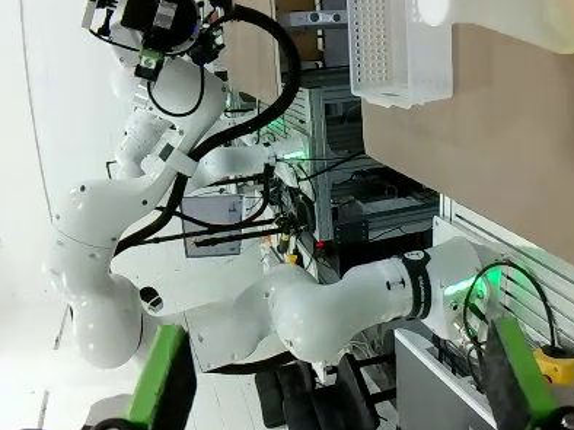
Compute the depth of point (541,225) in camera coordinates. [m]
Looks like 0.562 metres.
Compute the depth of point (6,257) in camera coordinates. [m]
Looks like 3.899 metres.
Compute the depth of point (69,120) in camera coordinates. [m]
Looks like 3.683 metres.
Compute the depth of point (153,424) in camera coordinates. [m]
Looks like 0.106 metres.
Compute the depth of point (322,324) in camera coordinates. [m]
Looks like 0.812 metres.
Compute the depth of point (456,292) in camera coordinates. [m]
Looks like 0.899 metres.
